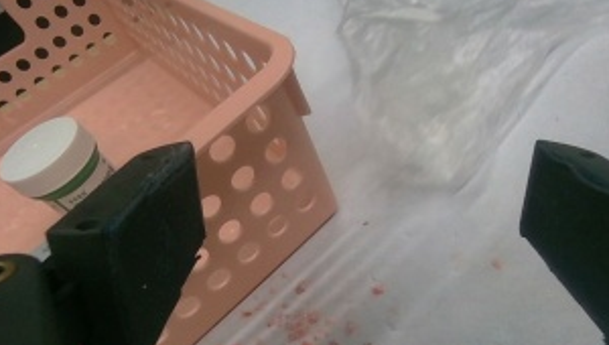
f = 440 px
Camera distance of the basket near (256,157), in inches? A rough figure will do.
6 inches.
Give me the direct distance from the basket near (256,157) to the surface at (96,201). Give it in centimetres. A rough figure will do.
7 centimetres.
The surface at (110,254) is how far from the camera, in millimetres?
70 millimetres.
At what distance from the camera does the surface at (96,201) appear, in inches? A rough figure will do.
3 inches.
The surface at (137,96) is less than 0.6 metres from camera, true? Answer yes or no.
Yes.
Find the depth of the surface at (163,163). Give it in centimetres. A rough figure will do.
9 centimetres.
